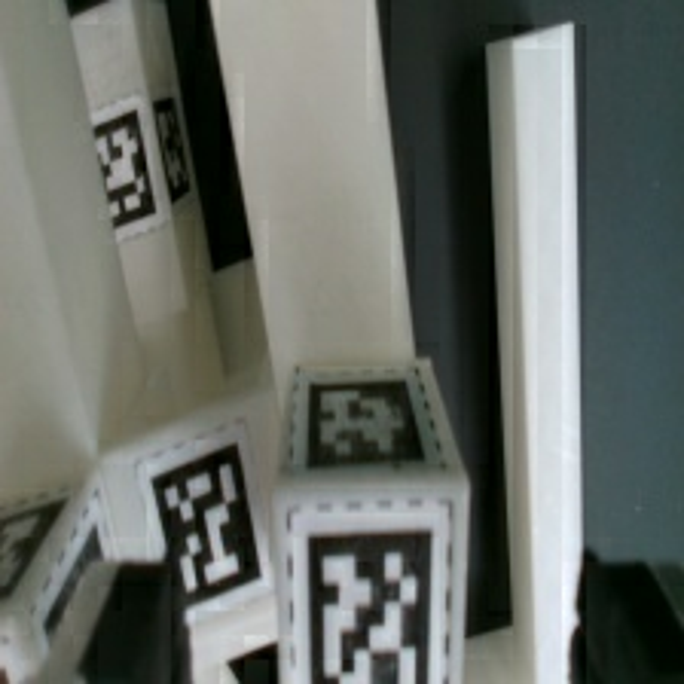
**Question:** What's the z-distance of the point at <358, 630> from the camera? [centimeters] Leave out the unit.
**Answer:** 7.9

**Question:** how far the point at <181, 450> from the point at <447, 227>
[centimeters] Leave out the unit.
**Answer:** 12.7

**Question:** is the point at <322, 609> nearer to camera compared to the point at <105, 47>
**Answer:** yep

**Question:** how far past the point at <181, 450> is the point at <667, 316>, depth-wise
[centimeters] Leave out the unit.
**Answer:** 10.2

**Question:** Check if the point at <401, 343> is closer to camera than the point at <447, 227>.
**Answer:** yep

